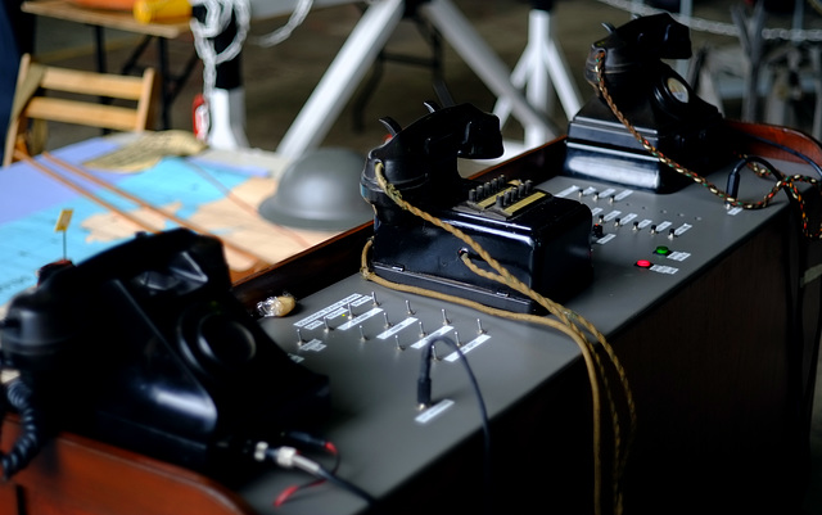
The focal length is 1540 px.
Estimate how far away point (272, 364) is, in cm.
132.4
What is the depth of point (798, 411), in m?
2.122
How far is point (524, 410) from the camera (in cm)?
140.7
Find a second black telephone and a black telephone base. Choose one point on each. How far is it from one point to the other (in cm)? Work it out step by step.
Second black telephone: at (644, 111), depth: about 193.6 cm
Black telephone base: at (505, 238), depth: about 154.0 cm
Gap in the image plane: about 25.8 cm
Depth gap = 193.6 - 154.0 = 39.6 cm
Straight-line distance = sqrt(gap in the image plane^2 + depth gap^2) = sqrt(25.8^2 + 39.6^2) = 47.3 cm
